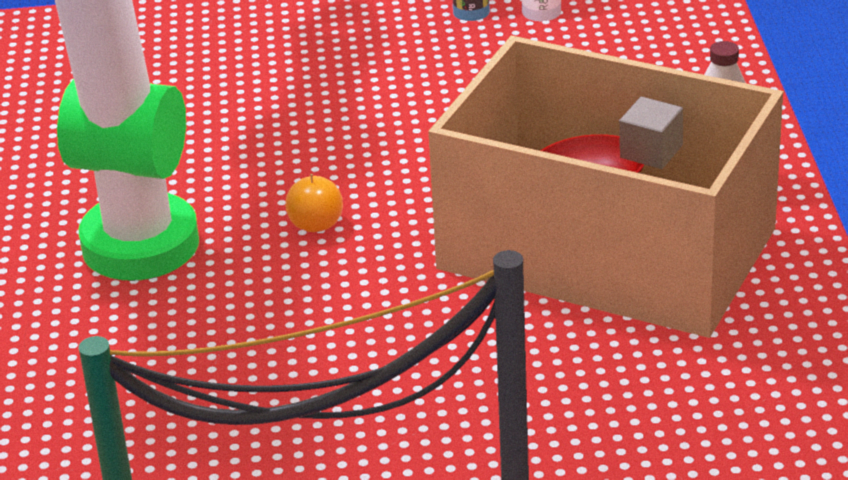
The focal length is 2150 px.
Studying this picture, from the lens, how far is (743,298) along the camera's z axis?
7.112ft

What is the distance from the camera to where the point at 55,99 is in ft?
8.339

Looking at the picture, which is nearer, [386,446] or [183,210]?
[386,446]

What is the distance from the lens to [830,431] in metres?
1.999

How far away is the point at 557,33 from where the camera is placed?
2.610 meters

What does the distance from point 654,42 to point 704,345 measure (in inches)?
22.90

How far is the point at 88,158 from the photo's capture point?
2.177 meters

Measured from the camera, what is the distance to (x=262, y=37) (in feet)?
8.648

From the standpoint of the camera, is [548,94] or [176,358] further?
[548,94]

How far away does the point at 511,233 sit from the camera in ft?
7.086

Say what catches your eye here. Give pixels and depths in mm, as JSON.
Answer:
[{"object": "block", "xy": [651, 132], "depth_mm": 2153}]

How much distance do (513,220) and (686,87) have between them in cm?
23.2

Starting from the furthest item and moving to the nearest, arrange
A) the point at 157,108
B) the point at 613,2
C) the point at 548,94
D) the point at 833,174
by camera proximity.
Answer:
the point at 833,174 > the point at 613,2 > the point at 548,94 > the point at 157,108

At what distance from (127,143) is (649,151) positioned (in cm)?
52.4

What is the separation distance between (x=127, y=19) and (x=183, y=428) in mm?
400

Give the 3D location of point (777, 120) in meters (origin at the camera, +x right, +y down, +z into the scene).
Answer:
(0.356, -0.120, 2.168)

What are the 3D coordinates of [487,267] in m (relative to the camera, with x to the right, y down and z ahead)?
(0.065, 0.028, 2.200)

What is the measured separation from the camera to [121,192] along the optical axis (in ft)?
7.231
